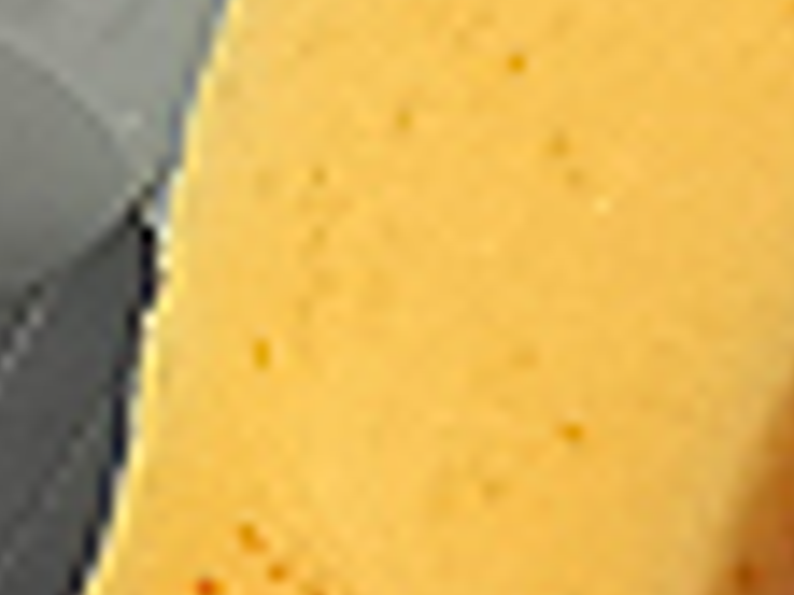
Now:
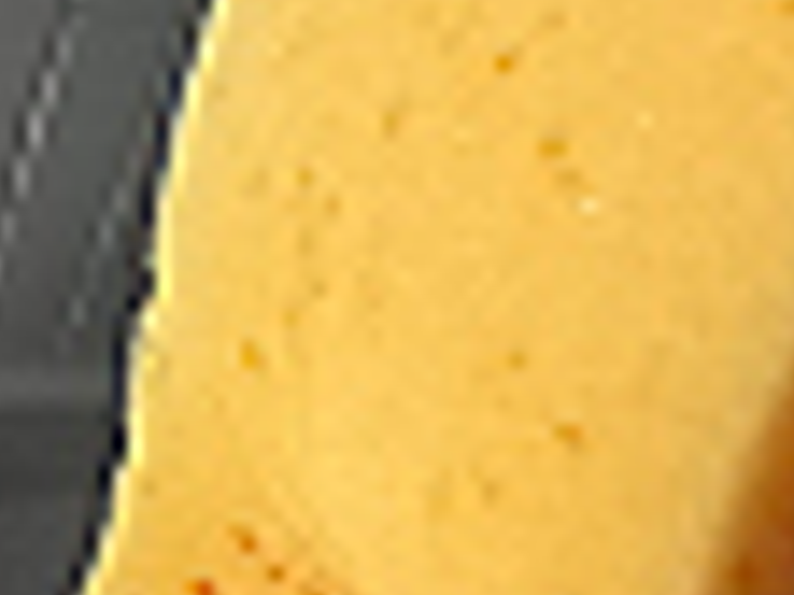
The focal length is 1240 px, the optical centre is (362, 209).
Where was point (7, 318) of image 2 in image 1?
out of view
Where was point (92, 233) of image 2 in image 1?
out of view
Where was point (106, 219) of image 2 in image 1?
out of view
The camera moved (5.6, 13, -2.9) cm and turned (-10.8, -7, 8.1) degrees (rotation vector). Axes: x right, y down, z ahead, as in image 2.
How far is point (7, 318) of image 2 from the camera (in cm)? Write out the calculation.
In image 1: out of view, so can't triangulate
Estimated depth ≈ 92.1 cm
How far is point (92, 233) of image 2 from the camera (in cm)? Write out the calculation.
In image 1: out of view, so can't triangulate
Estimated depth ≈ 90.8 cm
